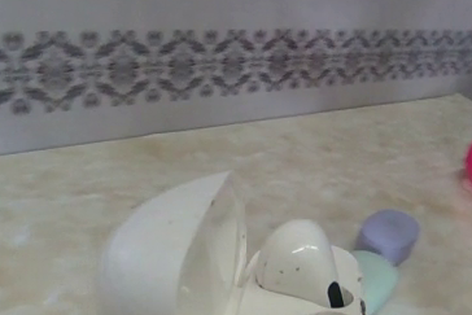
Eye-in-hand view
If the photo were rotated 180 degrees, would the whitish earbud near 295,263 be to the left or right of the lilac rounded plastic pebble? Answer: Right.
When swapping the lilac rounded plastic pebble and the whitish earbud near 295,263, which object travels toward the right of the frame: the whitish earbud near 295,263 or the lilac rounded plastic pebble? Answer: The whitish earbud.
